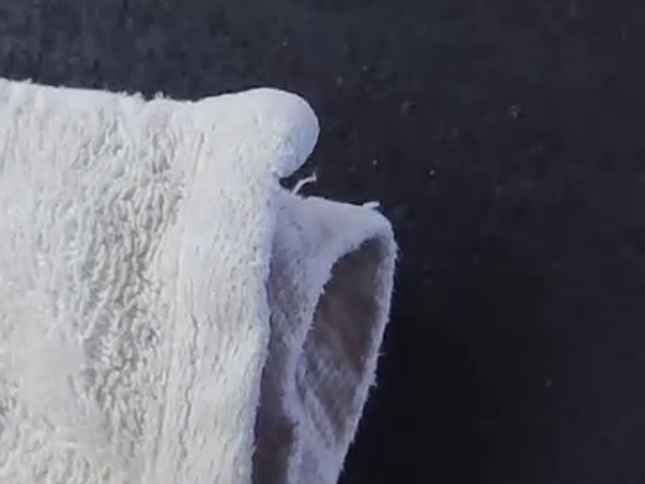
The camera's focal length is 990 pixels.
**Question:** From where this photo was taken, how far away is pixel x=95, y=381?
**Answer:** 0.145 metres

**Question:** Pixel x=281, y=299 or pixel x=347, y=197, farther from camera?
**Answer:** pixel x=347, y=197

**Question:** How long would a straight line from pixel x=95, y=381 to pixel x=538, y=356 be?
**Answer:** 0.074 metres

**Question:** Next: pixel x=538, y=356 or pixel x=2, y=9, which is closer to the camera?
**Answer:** pixel x=538, y=356

